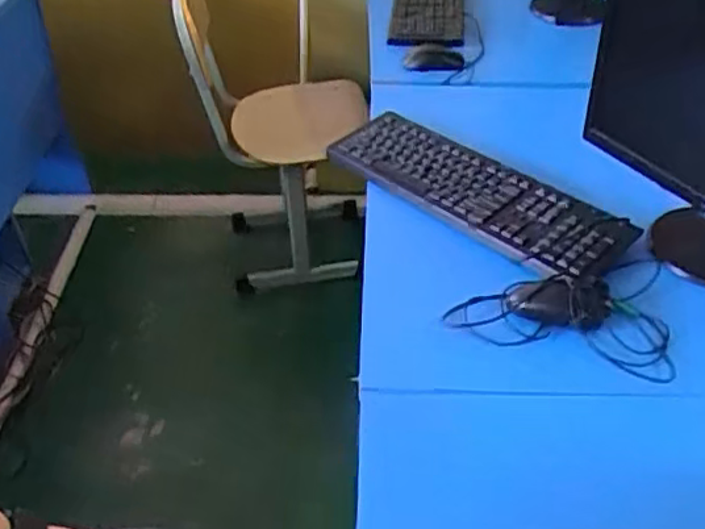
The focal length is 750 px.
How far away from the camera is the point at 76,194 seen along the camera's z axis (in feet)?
7.693

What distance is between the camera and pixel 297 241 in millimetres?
2106

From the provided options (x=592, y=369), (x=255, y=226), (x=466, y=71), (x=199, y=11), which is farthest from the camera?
(x=255, y=226)

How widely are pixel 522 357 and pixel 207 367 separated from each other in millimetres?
1468

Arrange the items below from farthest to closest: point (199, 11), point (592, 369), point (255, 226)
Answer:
1. point (255, 226)
2. point (199, 11)
3. point (592, 369)

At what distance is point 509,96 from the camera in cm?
129.6

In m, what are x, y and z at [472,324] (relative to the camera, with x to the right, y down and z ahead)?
(0.137, 0.068, 0.851)

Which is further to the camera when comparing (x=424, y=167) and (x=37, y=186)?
(x=37, y=186)

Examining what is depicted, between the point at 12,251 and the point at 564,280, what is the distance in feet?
5.318

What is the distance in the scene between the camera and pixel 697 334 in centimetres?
85.2

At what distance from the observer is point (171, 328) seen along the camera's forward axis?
85.55 inches

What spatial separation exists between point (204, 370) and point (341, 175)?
68.5 cm

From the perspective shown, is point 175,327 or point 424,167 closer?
point 424,167

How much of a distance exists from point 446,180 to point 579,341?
0.311 metres

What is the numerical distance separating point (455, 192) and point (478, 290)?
172 millimetres

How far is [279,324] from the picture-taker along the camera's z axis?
2.116 meters

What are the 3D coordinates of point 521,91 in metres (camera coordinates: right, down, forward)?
(0.290, -0.297, 1.280)

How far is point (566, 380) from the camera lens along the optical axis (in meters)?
0.805

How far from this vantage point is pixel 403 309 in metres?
0.893

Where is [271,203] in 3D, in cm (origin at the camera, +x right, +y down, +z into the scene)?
(-23.2, -17.5, 213.6)

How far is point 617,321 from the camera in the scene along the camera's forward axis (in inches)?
34.02

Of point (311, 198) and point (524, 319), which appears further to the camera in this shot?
point (311, 198)

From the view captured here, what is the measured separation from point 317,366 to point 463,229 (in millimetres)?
1153
